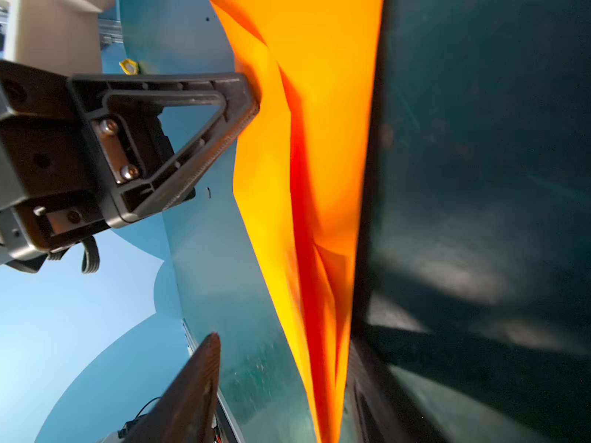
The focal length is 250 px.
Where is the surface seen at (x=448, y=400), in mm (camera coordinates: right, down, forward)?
(41, 45, 72)

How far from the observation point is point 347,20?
6.6 cm

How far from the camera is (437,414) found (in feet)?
0.249

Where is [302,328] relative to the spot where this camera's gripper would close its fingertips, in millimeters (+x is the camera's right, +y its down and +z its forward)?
(9, -4, 7)

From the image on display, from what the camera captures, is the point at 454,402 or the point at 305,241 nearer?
the point at 454,402

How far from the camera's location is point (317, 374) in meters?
0.104

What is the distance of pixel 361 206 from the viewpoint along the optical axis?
0.081m

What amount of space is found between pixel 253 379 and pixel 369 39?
0.239 meters

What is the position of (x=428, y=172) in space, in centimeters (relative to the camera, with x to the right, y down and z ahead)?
(3.2, -1.2, 6.2)

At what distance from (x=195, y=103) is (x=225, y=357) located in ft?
0.893

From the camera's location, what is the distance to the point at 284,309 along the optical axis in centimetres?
12.9

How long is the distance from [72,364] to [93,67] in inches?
28.40

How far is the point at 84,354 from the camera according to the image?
578mm

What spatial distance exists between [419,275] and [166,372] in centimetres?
81.1

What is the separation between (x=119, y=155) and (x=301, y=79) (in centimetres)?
8.7

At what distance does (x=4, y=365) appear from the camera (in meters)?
0.509

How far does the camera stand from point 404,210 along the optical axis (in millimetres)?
69

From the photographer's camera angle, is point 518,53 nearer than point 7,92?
Yes

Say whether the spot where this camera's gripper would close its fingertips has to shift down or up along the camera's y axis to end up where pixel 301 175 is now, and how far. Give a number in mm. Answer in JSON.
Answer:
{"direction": "up", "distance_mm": 61}

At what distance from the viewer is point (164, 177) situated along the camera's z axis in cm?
11.3

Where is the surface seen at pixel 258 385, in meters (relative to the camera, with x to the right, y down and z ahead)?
(-0.031, 0.126, 0.211)

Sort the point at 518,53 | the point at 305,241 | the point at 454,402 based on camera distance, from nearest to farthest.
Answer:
1. the point at 518,53
2. the point at 454,402
3. the point at 305,241

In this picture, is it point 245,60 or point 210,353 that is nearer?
point 210,353

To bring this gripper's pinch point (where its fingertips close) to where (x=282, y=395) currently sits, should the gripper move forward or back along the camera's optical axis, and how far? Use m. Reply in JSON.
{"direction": "forward", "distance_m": 0.074}

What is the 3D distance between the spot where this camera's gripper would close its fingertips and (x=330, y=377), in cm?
2.4

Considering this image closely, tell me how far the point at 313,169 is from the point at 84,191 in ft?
0.335

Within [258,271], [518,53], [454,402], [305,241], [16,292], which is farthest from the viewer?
[16,292]
